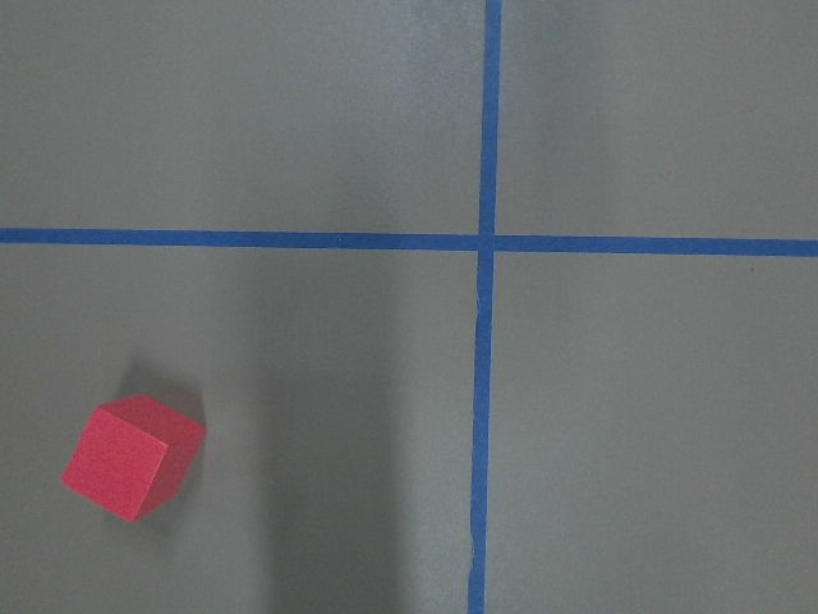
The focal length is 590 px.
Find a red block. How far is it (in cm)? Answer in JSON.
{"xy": [137, 447], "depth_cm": 33.6}
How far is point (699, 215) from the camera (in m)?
0.361
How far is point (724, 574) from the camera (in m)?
0.360
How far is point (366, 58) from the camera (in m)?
0.375
